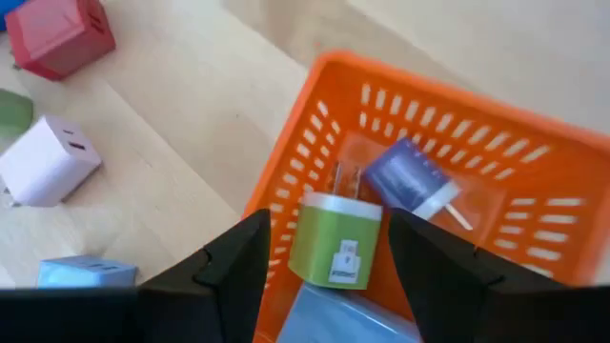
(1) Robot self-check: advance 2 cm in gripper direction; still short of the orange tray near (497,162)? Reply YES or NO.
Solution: YES.
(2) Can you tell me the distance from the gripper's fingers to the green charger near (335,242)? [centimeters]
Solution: 1.9 cm from the fingertips.
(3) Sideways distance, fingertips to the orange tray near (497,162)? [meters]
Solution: It comes to 0.076 m to the right.
